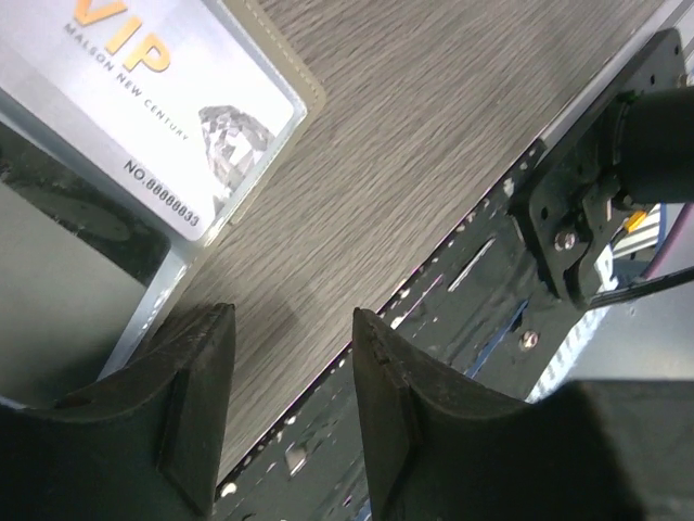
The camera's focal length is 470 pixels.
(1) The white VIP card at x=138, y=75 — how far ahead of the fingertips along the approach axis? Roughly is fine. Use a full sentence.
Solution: Along the tool axis, the white VIP card at x=138, y=75 sits beyond the tool tip by 0.03 m.
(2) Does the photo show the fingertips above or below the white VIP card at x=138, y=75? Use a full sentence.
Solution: In the photo, the fingertips are below the white VIP card at x=138, y=75.
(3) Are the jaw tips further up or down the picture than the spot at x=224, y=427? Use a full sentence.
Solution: In the picture, the jaw tips appear further up.
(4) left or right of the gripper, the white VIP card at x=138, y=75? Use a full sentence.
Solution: To line up with the white VIP card at x=138, y=75, the gripper must shift left.
